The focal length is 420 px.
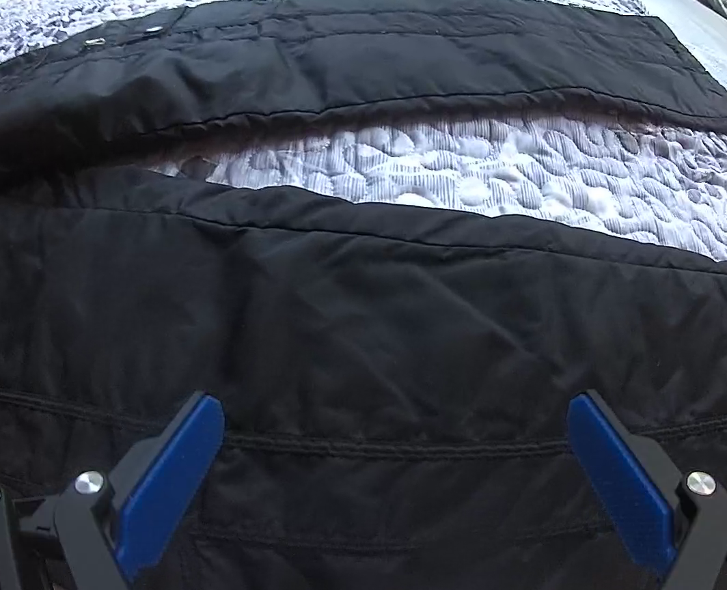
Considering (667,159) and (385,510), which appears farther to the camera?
(667,159)

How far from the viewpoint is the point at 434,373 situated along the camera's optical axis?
0.541 ft

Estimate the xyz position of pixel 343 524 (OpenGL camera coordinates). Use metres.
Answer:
(-0.009, -0.088, -0.143)

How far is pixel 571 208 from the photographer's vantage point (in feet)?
0.719

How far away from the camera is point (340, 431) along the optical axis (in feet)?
0.514

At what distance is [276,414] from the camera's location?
0.518ft

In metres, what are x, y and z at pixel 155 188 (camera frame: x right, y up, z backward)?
(-0.110, 0.054, -0.195)

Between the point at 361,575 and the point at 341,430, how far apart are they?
6.0 centimetres

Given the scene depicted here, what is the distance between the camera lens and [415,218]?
0.191 m

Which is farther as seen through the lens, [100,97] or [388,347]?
[100,97]

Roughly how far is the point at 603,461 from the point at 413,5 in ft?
1.104

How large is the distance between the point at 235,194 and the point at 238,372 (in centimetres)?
8.6

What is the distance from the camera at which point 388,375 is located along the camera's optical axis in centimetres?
16.4

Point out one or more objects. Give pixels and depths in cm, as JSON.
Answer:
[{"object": "black pants", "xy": [324, 350], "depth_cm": 16.7}]

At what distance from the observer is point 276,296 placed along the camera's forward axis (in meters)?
0.174

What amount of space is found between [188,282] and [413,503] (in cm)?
13.2

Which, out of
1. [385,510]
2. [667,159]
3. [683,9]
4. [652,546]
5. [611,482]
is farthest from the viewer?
[683,9]

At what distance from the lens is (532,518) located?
0.143 m
